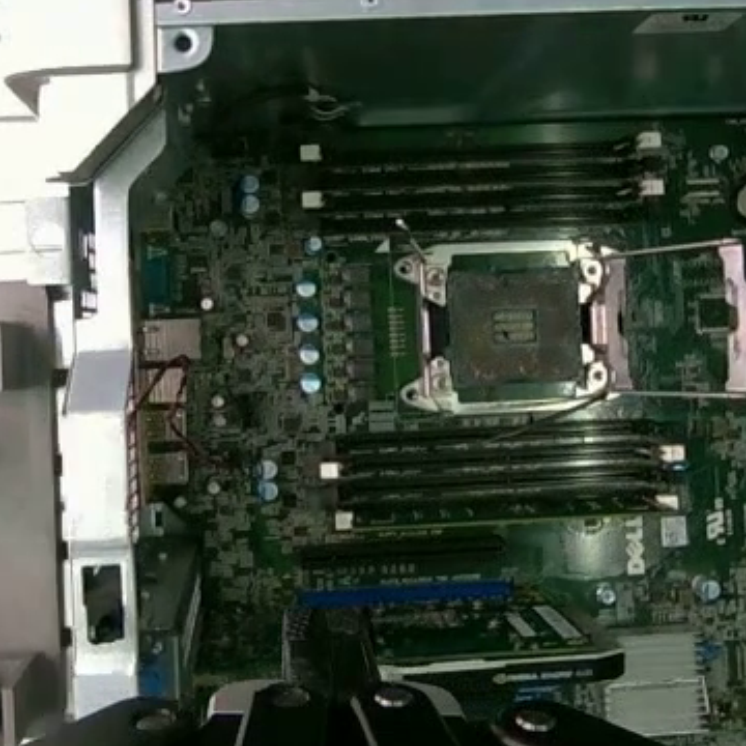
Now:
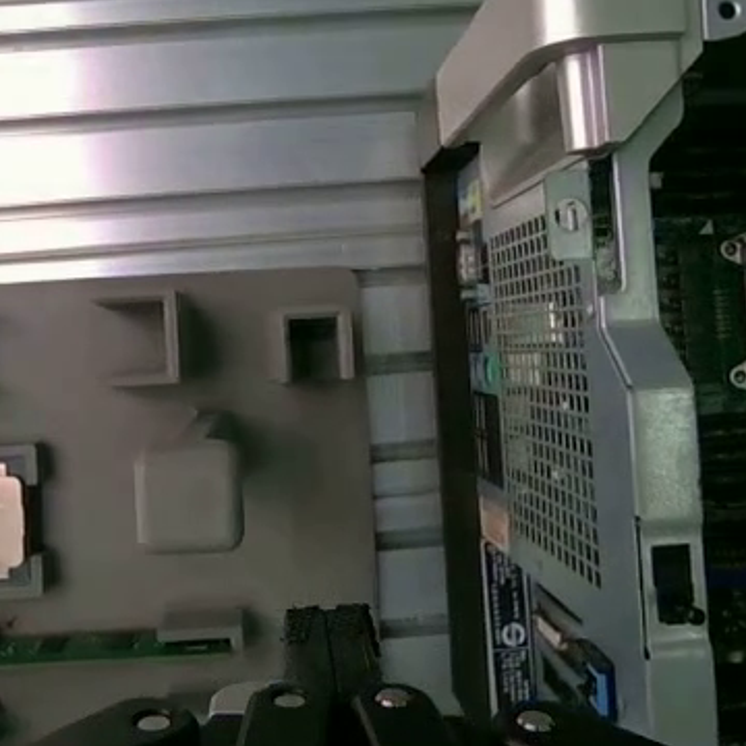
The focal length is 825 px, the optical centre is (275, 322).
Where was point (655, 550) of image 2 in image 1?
[85, 570]
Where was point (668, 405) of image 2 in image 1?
[100, 429]
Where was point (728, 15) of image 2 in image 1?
[184, 48]
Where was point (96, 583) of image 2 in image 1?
out of view
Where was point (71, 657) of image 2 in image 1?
out of view
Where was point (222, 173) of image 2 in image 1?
out of view
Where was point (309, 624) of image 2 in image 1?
on the gripper
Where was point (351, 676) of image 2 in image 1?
on the gripper
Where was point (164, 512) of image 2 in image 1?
out of view
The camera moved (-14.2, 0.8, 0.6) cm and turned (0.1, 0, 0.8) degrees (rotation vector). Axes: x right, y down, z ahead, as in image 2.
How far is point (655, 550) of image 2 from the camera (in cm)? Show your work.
Same point in image 1: (85, 570)
Lens distortion: small
Without the rotation = (85, 570) rotated by (-0.1, 0, -0.8) degrees = (88, 574)
Shift in x = 88 − 655 = -567 px
Pixels from centre = 88 − 275 = -187 px
Depth = (focal length × move right − pixels from centre × move ahead) ÷ shift = (825 × (-14.2) − (-187) × 0.6) ÷ (-567) = (-11715 − (-112.2)) ÷ (-567) = -11602.8 ÷ (-567) = 20.5 cm
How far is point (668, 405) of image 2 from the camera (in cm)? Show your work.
Same point in image 1: (100, 429)
Lens distortion: small
Without the rotation = (100, 429) rotated by (-0.1, 0, -0.8) degrees = (101, 433)
Shift in x = 101 − 668 = -567 px
Pixels from centre = 101 − 275 = -174 px
Depth = (focal length × move right − pixels from centre × move ahead) ÷ shift = (825 × (-14.2) − (-174) × 0.6) ÷ (-567) = (-11715 − (-104.4)) ÷ (-567) = -11610.6 ÷ (-567) = 20.5 cm
